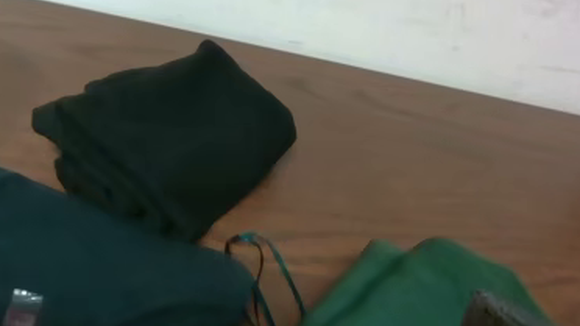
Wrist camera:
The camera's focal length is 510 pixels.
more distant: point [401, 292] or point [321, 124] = point [321, 124]
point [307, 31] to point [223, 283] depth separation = 0.35 metres
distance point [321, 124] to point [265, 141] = 0.13 metres
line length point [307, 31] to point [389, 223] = 0.30 metres
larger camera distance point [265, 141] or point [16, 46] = point [16, 46]
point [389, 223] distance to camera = 0.41 metres
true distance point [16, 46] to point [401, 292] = 0.42 metres
